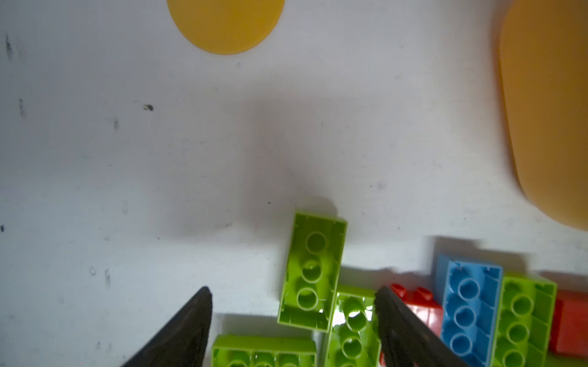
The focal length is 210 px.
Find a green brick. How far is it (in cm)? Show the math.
Pixel: (317, 241)
Edge pixels: (303, 327), (321, 216)
Apparent size = √((321 - 303)² + (327 - 216)²) = 112 px
Real size ≈ 6.4 cm
Distance from the camera = focal length × real size / apparent size = 210 × 6.4 / 112 = 12.0 cm
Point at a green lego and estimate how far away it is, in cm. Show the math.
Pixel: (235, 350)
Edge pixels: (212, 350), (316, 350)
Apparent size = 316 - 212 = 104 px
Real size ≈ 6.4 cm
Distance from the camera = focal length × real size / apparent size = 210 × 6.4 / 104 = 12.9 cm
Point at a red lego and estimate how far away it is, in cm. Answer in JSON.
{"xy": [419, 301], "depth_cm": 12.4}
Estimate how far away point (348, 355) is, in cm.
12.6
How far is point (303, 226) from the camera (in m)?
0.12
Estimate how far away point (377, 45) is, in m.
0.13
